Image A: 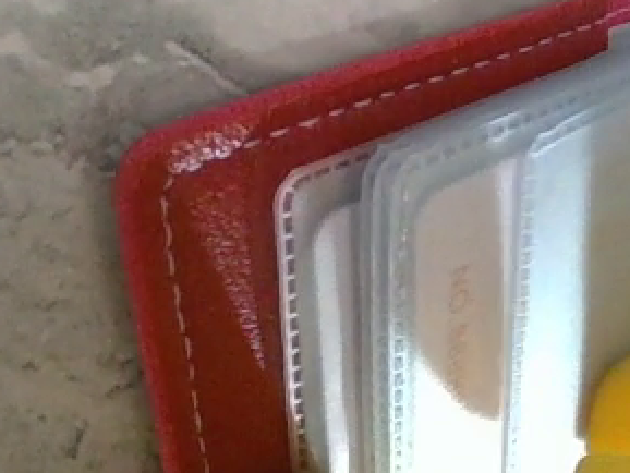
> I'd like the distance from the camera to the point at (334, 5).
Its depth is about 3.0 inches.
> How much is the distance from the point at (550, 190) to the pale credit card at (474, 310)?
I get 0.6 inches.
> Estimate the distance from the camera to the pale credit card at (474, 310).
3.7 inches or so.
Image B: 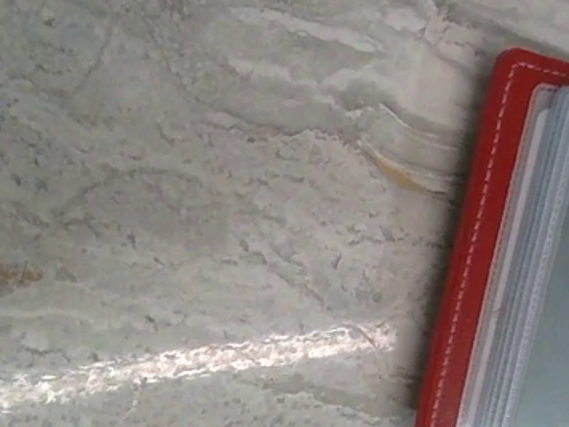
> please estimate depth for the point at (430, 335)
I'd say 6.4 inches.
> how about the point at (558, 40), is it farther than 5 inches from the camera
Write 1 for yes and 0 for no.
1
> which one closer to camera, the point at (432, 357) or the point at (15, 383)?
The closer one is the point at (15, 383).
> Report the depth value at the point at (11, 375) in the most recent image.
The point at (11, 375) in the most recent image sits about 5.0 inches away.
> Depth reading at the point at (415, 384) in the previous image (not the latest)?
The point at (415, 384) in the previous image (not the latest) sits about 3.7 inches away.
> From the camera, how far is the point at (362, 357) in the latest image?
Estimated at 6.2 inches.
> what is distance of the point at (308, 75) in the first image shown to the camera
Depth: 3.1 inches.
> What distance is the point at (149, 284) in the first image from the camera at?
About 2.9 inches.
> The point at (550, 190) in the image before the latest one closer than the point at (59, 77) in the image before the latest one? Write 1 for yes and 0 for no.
0
